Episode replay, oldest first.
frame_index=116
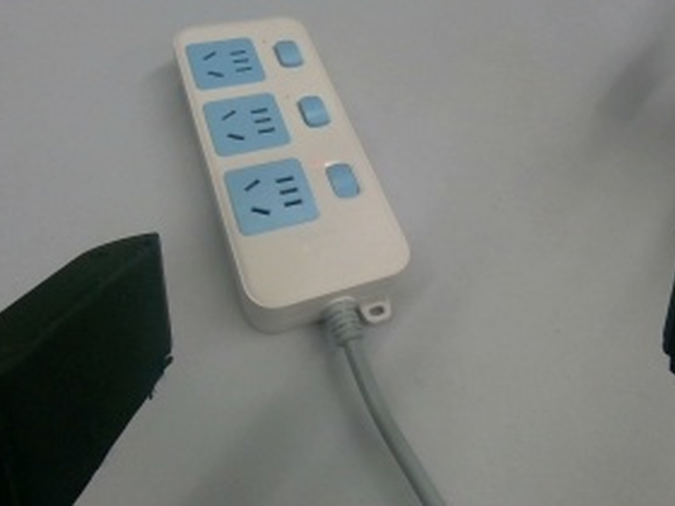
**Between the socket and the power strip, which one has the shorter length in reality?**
socket

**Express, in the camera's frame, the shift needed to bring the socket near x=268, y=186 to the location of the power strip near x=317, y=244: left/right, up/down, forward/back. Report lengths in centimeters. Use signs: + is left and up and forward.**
[-2.2, -2.5, -1.1]

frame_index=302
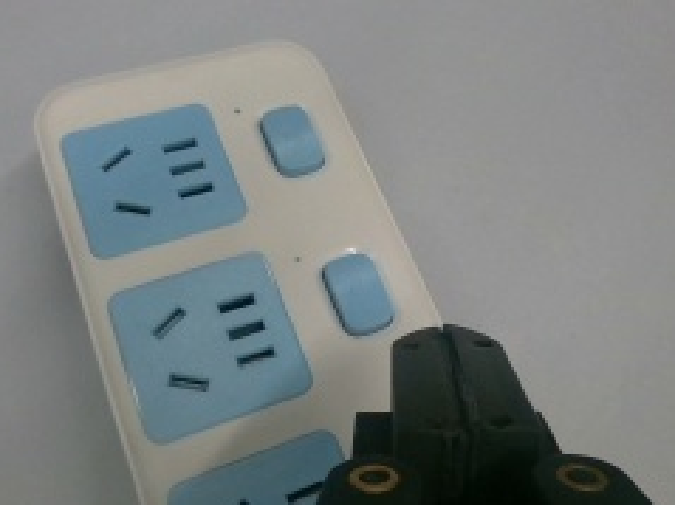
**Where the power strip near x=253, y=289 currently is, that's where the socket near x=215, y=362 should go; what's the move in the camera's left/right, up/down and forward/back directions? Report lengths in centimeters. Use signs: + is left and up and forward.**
[-0.6, 1.6, 0.6]

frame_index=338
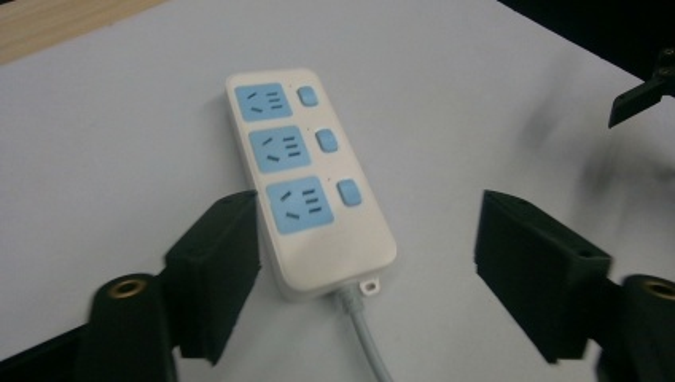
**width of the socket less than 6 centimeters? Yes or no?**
yes

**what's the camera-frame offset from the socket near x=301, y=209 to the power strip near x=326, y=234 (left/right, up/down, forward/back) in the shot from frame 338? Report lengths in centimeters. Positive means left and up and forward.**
[-1.5, -1.5, -0.5]

